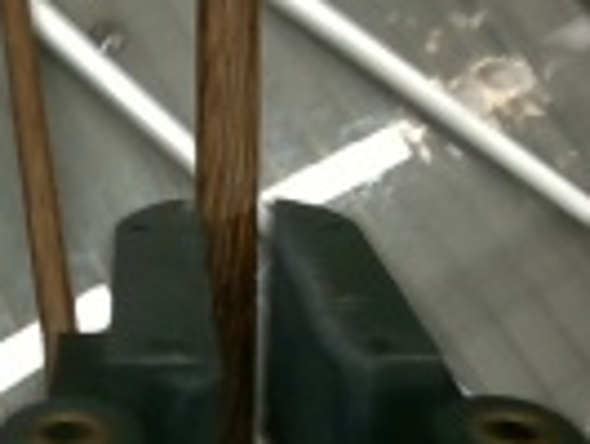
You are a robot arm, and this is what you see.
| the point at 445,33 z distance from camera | 21.4 cm |
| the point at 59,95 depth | 19.7 cm |
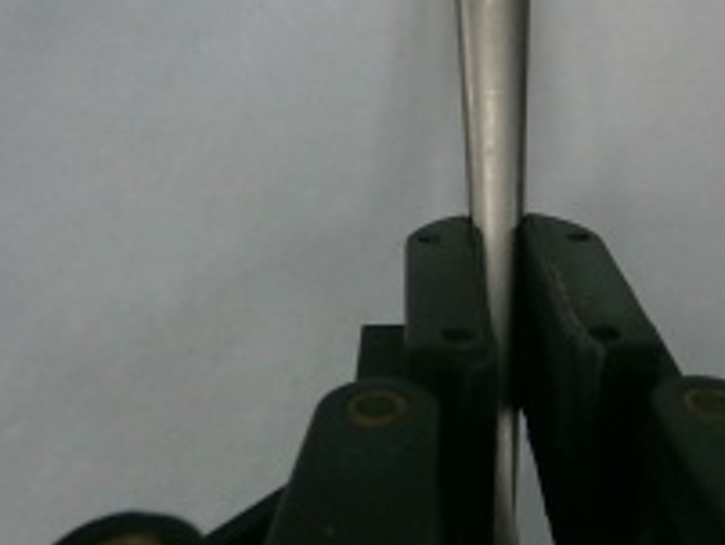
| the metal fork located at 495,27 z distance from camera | 9.1 cm |
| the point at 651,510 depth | 6.8 cm |
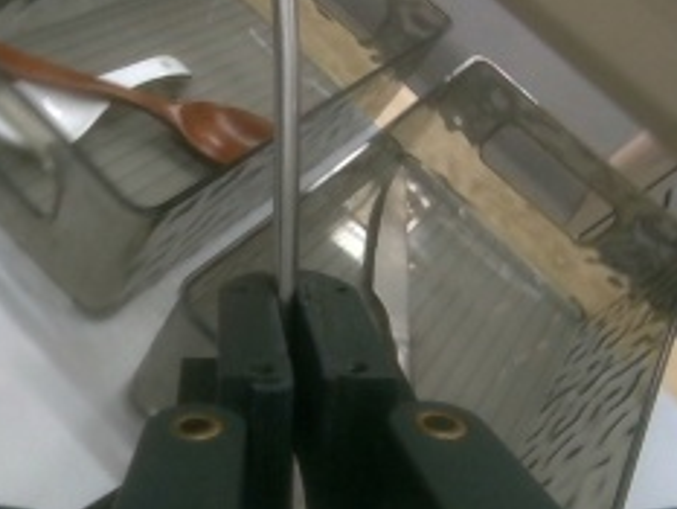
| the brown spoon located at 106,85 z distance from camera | 28.9 cm |
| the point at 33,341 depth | 22.6 cm |
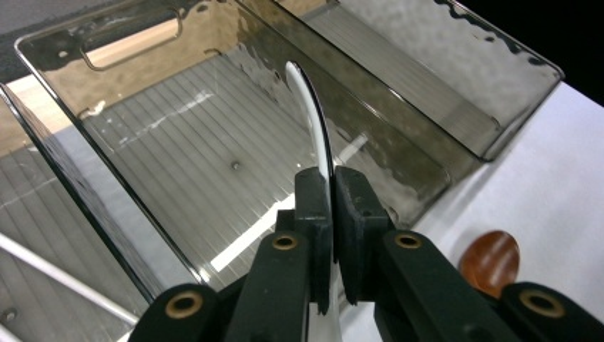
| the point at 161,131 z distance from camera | 27.0 cm |
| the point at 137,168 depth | 25.0 cm |
